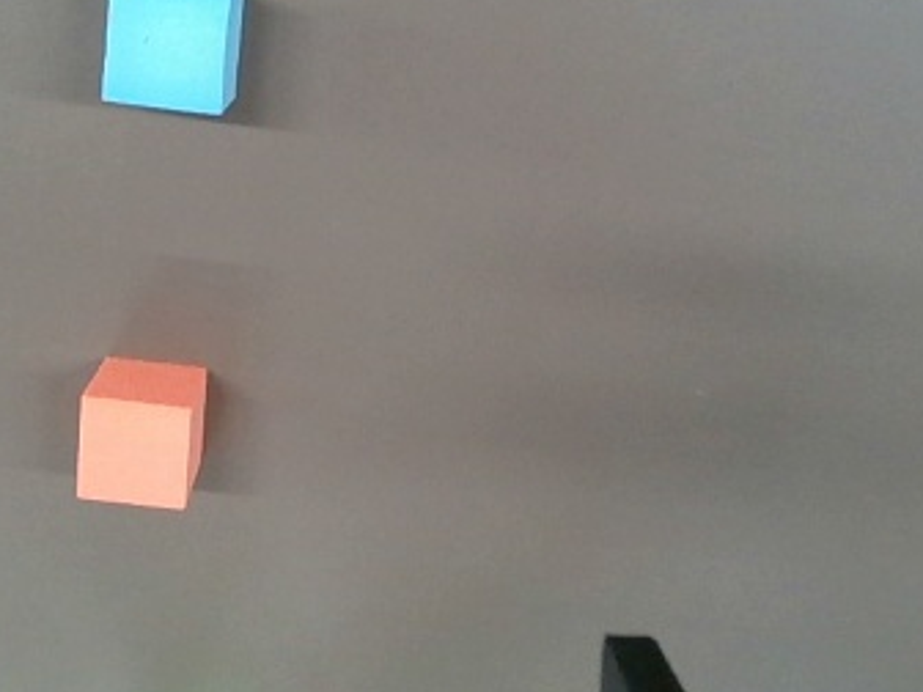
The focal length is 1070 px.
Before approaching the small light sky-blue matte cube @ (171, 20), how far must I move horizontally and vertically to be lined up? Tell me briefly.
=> It needs 81 mm to the left and 139 mm up.
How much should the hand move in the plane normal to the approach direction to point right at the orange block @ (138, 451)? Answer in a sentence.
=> It's 111 mm to the left and 87 mm down in the gripper's frame.
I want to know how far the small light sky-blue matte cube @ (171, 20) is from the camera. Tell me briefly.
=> It's about 514 mm away.
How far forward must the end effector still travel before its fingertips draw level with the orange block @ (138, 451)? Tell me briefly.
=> 410 mm along the approach axis.
